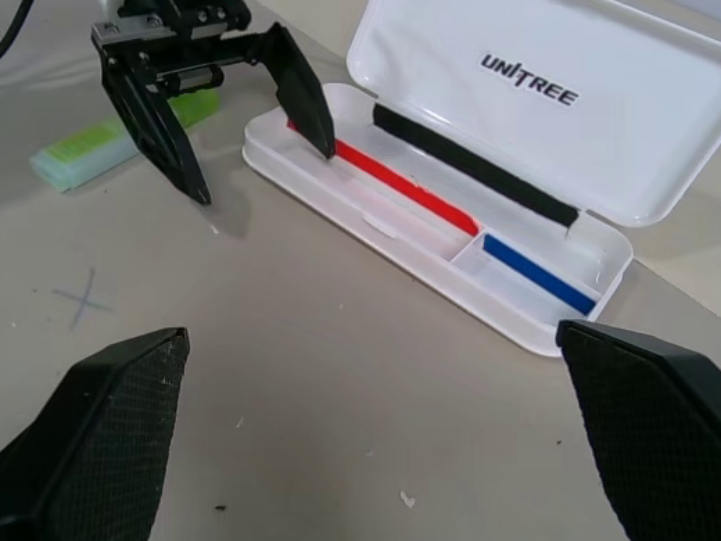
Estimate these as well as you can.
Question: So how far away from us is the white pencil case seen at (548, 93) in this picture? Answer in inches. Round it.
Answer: 12 in

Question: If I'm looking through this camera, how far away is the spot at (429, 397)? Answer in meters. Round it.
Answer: 0.22 m

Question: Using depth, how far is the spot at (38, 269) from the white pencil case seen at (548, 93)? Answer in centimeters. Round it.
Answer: 27 cm

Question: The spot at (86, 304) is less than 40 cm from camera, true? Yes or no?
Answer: yes

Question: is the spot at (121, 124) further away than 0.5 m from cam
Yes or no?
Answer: no

